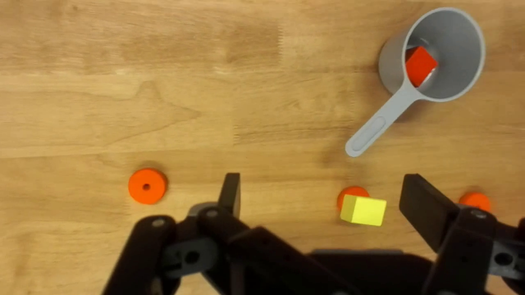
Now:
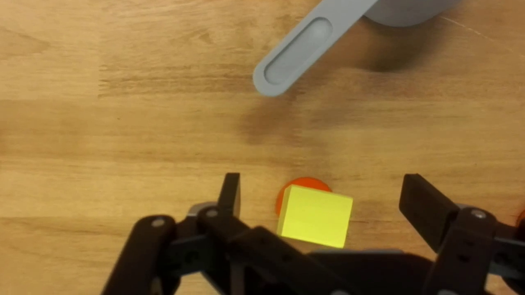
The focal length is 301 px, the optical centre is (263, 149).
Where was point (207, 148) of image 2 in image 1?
[298, 172]
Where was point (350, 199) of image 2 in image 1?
[384, 201]
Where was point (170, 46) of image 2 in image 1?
[275, 111]
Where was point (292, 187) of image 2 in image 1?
[358, 197]
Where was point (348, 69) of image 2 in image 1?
hidden
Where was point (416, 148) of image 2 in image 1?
[412, 165]
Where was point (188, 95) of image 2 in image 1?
[287, 141]
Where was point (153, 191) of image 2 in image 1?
[268, 199]
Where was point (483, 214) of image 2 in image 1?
on the gripper
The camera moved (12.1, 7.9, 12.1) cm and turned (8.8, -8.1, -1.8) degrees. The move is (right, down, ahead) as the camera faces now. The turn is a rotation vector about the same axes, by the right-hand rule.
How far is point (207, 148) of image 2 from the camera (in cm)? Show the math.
In image 1: (298, 172)
Lens distortion: small
With the camera's turn undone = (298, 172) rotated by (-8.8, 8.1, 1.8) degrees = (342, 223)
Shift in x = 342 - 207 = 135 px
Pixels from centre = 342 - 263 = 79 px
Depth = (focal length × move right - pixels from centre × move ahead) / shift = (301 × 12.1 - 79 × 12.1) / 135 = (3642.1 - 955.9) / 135 = 2686.2 / 135 = 19.9 cm
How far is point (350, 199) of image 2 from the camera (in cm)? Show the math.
In image 1: (384, 201)
Lens distortion: small
With the camera's turn undone = (384, 201) rotated by (-8.8, 8.1, 1.8) degrees = (441, 261)
Shift in x = 441 - 350 = 91 px
Pixels from centre = 441 - 263 = 178 px
Depth = (focal length × move right - pixels from centre × move ahead) / shift = (301 × 12.1 - 178 × 12.1) / 91 = (3642.1 - 2153.8) / 91 = 1488.3 / 91 = 16.4 cm
